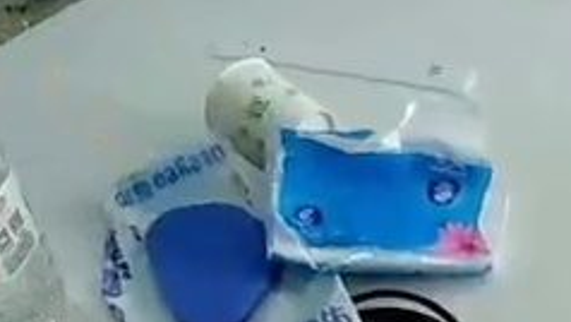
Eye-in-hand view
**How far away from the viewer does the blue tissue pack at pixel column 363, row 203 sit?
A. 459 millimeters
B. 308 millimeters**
B. 308 millimeters

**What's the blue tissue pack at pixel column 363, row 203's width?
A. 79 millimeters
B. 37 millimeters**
A. 79 millimeters

